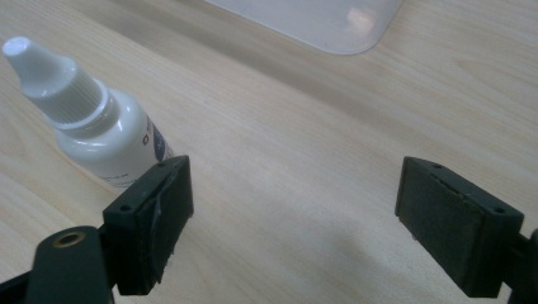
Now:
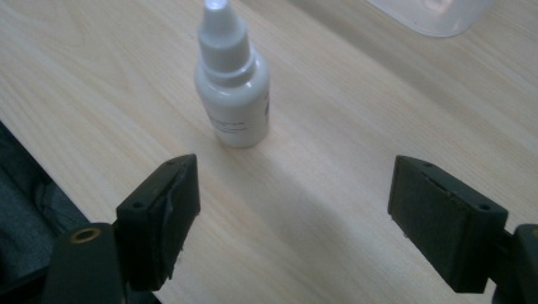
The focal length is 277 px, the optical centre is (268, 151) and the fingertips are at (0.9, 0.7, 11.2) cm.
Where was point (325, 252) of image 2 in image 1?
out of view
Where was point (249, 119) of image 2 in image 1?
[133, 168]
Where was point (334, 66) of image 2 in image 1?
[248, 97]
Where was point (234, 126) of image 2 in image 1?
[118, 179]
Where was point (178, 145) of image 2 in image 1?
[80, 208]
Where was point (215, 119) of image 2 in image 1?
[99, 176]
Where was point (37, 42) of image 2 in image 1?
out of view
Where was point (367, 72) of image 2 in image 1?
[282, 99]
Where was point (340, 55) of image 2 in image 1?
[253, 85]
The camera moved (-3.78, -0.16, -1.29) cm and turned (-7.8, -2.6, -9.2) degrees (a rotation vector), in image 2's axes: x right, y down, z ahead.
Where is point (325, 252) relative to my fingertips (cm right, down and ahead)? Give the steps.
In image 1: out of view, so can't triangulate
Depth by eye ~ 13.6 cm
Right of the camera = (x - centre x) * depth / focal length = (325 - 268) * 13.6 / 277 = 2.8 cm
Down from the camera = (y - centre y) * depth / focal length = (252 - 151) * 13.6 / 277 = 5.0 cm
Offset = (right, down, depth) - fingertips = (2.8, 5.0, 13.6) - (0.9, 0.7, 11.2) = (1.9, 4.3, 2.4) cm
Would closing now pinch that exact spot? no
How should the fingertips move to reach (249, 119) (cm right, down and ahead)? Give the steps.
In image 1: (133, 168)
Lens distortion: small
Corrected for the turn = (133, 168) rotated by (7.8, 2.6, 9.2) degrees = (149, 110)
Shift in x = 149 - 249 = -100 px
Pixels from centre = 149 - 268 = -119 px
Depth = (focal length * move right - pixels from centre * move ahead) / shift = (277 * (-3.78) - (-119) * (-1.29)) / (-100) = (-1047.06 - 153.51) / (-100) = -1200.57 / (-100) = 12.0 cm
Right of the camera = (x - centre x) * depth / focal length = (249 - 268) * 12.0 / 277 = -0.8 cm
Down from the camera = (y - centre y) * depth / focal length = (119 - 151) * 12.0 / 277 = -1.4 cm
Offset = (right, down, depth) - fingertips = (-0.8, -1.4, 12.0) - (0.9, 0.7, 11.2) = (-1.7, -2.1, 0.8) cm
Would closing now pinch that exact spot? maybe
